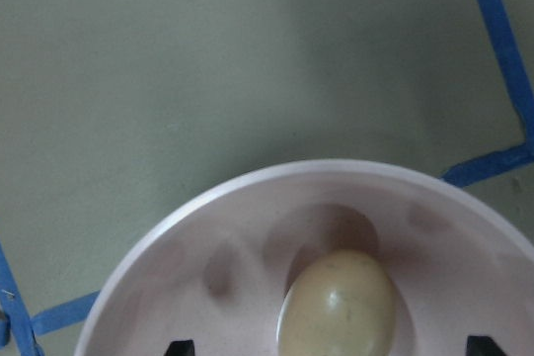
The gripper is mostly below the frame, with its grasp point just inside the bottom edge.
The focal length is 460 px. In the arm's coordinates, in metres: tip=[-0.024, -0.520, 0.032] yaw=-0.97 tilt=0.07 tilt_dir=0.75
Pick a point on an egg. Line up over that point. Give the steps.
Egg: pixel (336, 319)
Spot straight below the gripper: (327, 351)
Offset right in the picture ≈ 0.004 m
Offset up in the picture ≈ 0.011 m
Picture right, in the arm's axes = (cos(yaw), sin(yaw)) = (cos(-0.97), sin(-0.97)) = (0.565, -0.825)
Picture up, in the arm's axes = (-sin(yaw), cos(yaw)) = (0.825, 0.565)
Move = offset right × picture right + offset up × picture up = 0.004 × (0.565, -0.825) + 0.011 × (0.825, 0.565) = (0.011, 0.003) m
New position = tip + move = (-0.024, -0.520) + (0.011, 0.003) = (-0.013, -0.517) m
Distance to move = √(0.011² + 0.003²) = 0.011 m
Lined up before moving (within 0.02 m)? 0.011 < 0.02, so yes
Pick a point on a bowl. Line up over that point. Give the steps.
Bowl: pixel (206, 279)
Spot straight below the gripper: (327, 351)
Offset right in the picture ≈ -0.046 m
Offset up in the picture ≈ 0.021 m
Picture right, in the arm's axes = (cos(yaw), sin(yaw)) = (cos(-0.97), sin(-0.97)) = (0.565, -0.825)
Picture up, in the arm's axes = (-sin(yaw), cos(yaw)) = (0.825, 0.565)
Move = offset right × picture right + offset up × picture up = -0.046 × (0.565, -0.825) + 0.021 × (0.825, 0.565) = (-0.009, 0.050) m
New position = tip + move = (-0.024, -0.520) + (-0.009, 0.050) = (-0.033, -0.470) m
Distance to move = √((-0.009)² + 0.050²) = 0.051 m
Lined up before moving (within 0.02 m)? 0.051 ≥ 0.02, so no
